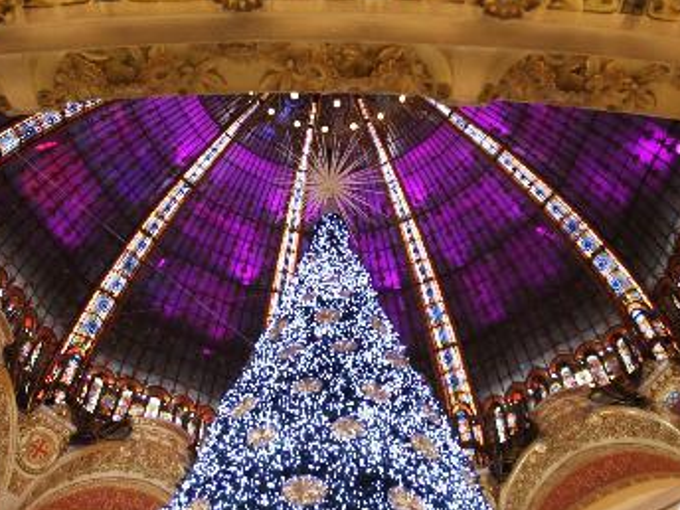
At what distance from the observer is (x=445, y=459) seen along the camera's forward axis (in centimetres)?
921

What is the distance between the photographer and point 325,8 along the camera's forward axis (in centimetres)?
494

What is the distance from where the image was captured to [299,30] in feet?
16.4

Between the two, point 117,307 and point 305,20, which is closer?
point 305,20

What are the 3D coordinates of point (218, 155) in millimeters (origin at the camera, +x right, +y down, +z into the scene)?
(-2925, -2391, 21783)

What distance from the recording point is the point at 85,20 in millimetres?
4892

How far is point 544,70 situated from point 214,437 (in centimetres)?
586

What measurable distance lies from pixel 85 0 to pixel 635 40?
9.69ft

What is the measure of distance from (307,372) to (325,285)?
5.69 ft

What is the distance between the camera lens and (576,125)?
66.9ft

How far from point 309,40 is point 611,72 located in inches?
66.0

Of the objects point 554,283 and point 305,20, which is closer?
point 305,20

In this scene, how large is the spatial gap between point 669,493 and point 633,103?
18.1m

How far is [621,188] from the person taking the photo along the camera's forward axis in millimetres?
20493

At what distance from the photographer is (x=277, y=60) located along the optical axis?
17.0ft

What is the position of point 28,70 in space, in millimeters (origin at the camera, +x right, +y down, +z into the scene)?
(-1750, -1037, 5083)

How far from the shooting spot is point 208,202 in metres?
22.0

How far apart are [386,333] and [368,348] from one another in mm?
455

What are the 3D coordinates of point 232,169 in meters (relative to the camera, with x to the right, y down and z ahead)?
(-2.63, -2.09, 22.07)

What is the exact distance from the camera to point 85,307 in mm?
20697

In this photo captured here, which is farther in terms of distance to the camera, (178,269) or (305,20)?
(178,269)
